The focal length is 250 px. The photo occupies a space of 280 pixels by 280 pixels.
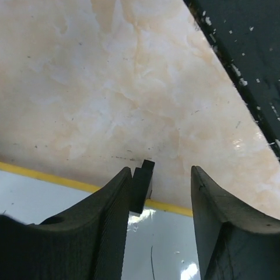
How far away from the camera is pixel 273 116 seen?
172 mm

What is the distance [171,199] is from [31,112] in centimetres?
13.4

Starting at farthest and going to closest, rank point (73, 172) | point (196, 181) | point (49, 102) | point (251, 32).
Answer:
point (73, 172) > point (49, 102) > point (251, 32) > point (196, 181)

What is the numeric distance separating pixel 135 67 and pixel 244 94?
0.078 m

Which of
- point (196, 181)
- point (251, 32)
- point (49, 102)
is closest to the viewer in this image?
point (196, 181)

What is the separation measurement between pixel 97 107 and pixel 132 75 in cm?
3.6

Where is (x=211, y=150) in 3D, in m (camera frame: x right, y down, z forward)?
(0.056, 0.008, 0.192)

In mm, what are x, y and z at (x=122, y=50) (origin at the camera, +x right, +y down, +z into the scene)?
(-11, -60, 171)

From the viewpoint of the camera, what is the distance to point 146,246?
18.0 cm

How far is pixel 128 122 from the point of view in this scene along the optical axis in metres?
0.193

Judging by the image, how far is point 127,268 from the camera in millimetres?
174

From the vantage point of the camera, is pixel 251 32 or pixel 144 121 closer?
pixel 251 32

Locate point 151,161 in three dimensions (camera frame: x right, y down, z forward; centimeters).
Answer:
(0.9, 1.7, 19.7)

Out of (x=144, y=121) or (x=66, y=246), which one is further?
(x=144, y=121)

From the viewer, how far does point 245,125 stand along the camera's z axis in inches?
7.05

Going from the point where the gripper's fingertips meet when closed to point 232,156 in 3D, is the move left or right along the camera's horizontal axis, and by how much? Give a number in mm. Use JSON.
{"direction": "right", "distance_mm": 59}

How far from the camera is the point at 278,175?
19.2 cm

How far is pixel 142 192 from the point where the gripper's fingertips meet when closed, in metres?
0.038

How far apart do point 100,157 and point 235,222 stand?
15.6 centimetres

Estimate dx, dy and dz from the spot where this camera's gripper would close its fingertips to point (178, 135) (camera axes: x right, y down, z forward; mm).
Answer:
(16, -23, 42)

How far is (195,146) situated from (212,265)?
0.120 meters

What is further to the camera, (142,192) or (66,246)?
(142,192)

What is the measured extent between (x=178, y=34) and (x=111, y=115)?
2.95 inches

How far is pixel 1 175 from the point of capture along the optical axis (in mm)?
194

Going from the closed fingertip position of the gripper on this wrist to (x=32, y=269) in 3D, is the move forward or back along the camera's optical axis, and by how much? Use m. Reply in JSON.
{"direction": "back", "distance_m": 0.106}

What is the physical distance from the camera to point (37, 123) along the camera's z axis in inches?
8.12

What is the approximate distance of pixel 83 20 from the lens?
167 mm
